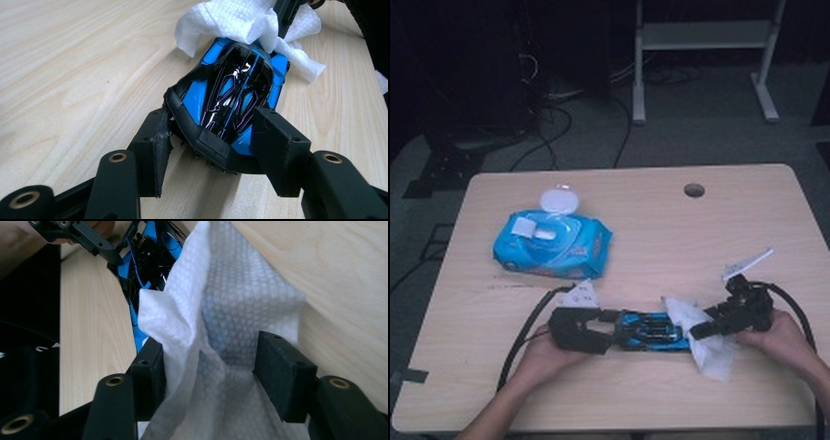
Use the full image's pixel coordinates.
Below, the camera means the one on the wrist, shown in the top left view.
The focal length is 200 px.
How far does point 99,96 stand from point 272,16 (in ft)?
0.442

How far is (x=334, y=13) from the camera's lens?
1.092 feet

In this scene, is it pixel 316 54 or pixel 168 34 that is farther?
pixel 316 54

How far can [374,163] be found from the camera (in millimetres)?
153

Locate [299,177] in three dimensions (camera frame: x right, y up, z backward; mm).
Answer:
(36, -23, -68)

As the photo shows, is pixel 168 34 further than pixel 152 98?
Yes

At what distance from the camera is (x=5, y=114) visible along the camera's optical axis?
0.397 feet

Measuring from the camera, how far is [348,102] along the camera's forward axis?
0.636ft

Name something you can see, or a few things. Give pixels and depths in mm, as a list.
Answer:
- car (234,91): 105 mm

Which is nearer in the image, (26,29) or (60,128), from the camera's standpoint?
(60,128)

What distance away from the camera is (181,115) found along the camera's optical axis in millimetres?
87

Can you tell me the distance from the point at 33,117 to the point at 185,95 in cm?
10.0

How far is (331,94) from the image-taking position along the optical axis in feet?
0.646

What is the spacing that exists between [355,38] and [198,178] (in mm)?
324

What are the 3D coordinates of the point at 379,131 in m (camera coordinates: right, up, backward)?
(0.166, -0.020, -0.176)

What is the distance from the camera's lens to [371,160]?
155 millimetres

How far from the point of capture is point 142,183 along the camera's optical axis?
7.0 centimetres

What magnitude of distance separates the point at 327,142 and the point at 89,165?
0.565 feet
